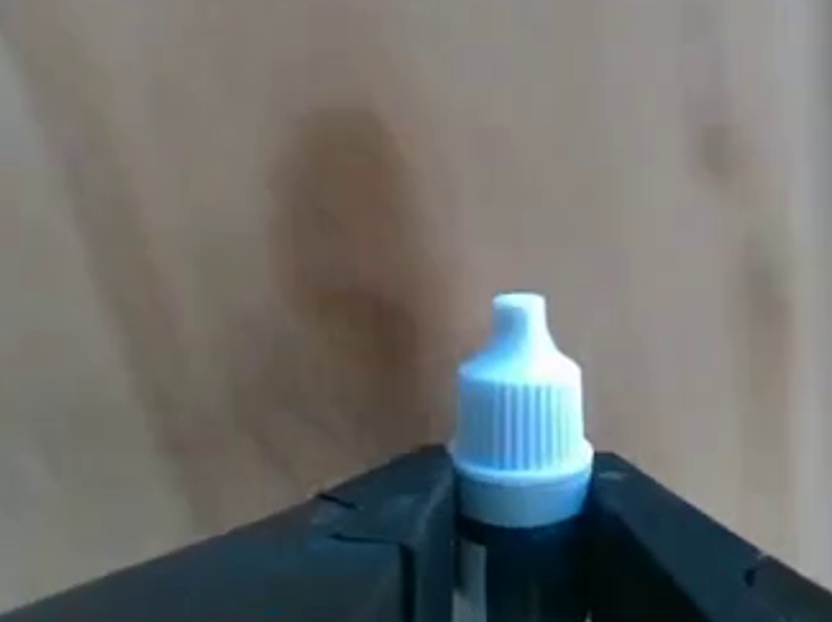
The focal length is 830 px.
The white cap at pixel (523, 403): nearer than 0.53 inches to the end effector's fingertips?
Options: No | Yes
No
